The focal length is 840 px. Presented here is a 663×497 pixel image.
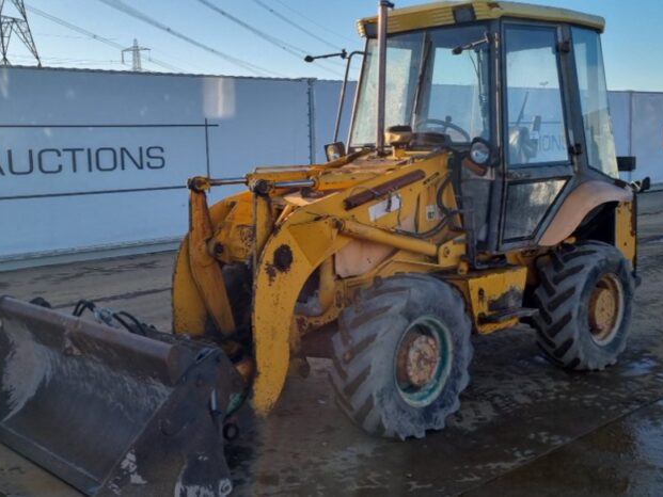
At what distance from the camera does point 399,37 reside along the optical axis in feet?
19.7

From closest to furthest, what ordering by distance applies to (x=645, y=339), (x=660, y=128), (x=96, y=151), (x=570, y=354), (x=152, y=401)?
(x=152, y=401), (x=570, y=354), (x=645, y=339), (x=96, y=151), (x=660, y=128)

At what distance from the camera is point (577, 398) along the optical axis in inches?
219

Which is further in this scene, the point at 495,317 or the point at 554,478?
the point at 495,317

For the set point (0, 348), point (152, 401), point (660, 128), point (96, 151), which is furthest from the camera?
point (660, 128)

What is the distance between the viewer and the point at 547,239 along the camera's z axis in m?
5.83

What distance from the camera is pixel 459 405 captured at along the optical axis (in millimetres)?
5072

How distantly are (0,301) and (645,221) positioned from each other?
13324 millimetres

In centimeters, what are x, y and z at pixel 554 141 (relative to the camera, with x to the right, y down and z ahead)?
(157, -76, 599)

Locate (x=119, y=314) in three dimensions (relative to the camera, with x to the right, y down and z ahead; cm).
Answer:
(-119, 37, 468)

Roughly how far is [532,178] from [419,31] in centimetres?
128

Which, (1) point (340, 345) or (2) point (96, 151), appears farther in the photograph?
(2) point (96, 151)

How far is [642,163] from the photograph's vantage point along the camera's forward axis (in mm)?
21526

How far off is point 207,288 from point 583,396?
2.57m

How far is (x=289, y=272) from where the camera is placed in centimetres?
441

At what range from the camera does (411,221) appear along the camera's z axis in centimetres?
524

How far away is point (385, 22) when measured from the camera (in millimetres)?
4930

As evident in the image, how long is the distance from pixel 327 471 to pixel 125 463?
1204 millimetres

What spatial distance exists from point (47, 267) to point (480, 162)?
817 cm

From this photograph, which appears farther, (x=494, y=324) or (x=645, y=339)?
(x=645, y=339)

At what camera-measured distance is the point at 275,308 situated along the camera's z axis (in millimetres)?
4353

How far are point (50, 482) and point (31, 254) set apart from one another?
7991 millimetres

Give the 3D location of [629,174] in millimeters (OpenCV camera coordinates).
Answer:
(7189, -1792, 20537)
